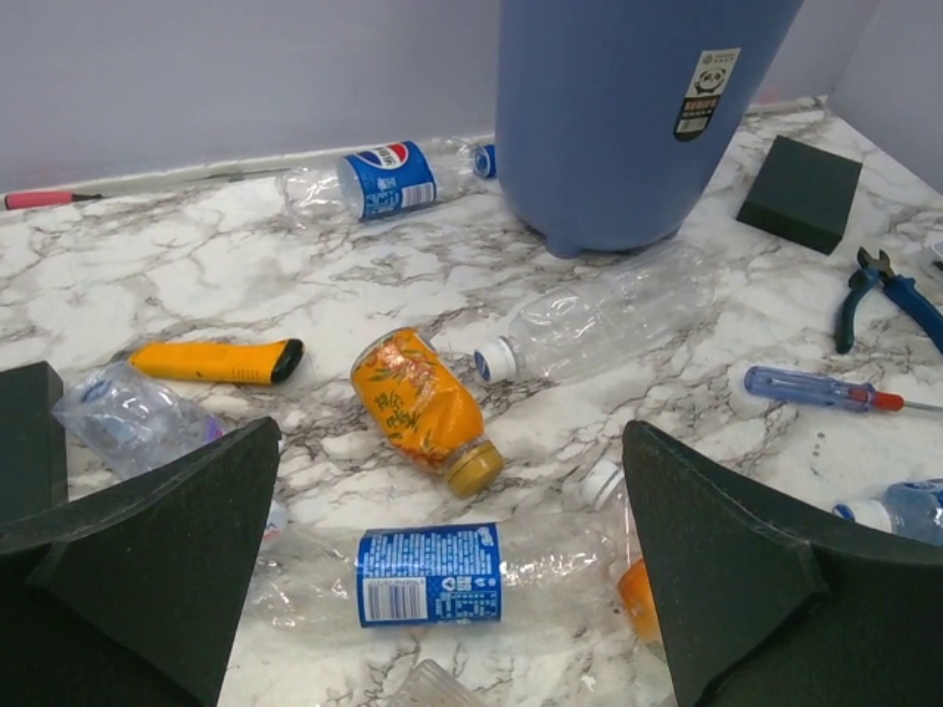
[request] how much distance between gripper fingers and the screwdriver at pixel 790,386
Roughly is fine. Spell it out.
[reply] Forty centimetres.
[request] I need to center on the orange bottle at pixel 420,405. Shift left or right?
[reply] Left.
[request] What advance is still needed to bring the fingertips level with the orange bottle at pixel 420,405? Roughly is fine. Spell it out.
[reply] Fourteen centimetres.
